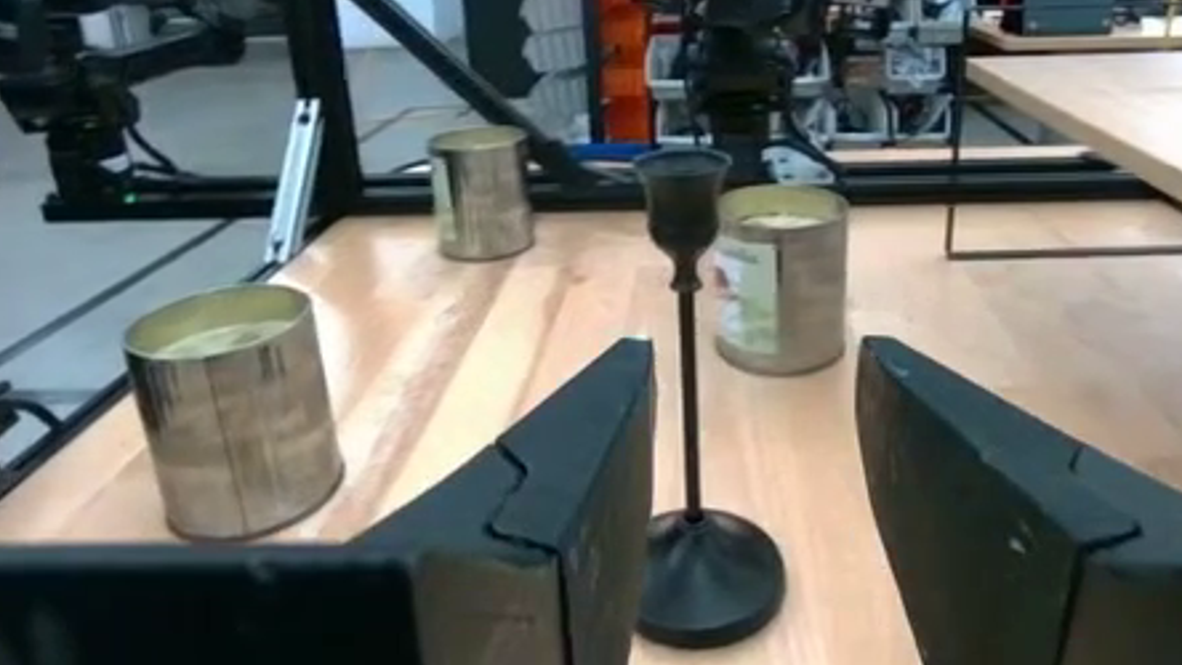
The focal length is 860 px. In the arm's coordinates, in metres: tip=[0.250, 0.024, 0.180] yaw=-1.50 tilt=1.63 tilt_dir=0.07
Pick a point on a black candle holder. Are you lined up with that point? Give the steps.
Black candle holder: at (712, 591)
Where the gripper would land, going straight down: below the picture
Gap right in the picture ≈ -0.004 m
Gap up in the picture ≈ 0.161 m
Picture right, in the arm's axes = (cos(yaw), sin(yaw)) = (cos(-1.50), sin(-1.50)) = (0.071, -0.997)
Picture up, in the arm's axes = (-sin(yaw), cos(yaw)) = (0.997, 0.071)
Move = gap right × picture right + gap up × picture up = -0.004 × (0.071, -0.997) + 0.161 × (0.997, 0.071) = (0.160, 0.015) m
Target = tip + move = (0.250, 0.024) + (0.160, 0.015) = (0.410, 0.039) m
Distance to move = √(0.160² + 0.015²) = 0.161 m
Lined up (within 0.02 m)? 0.161 ≥ 0.02, so no
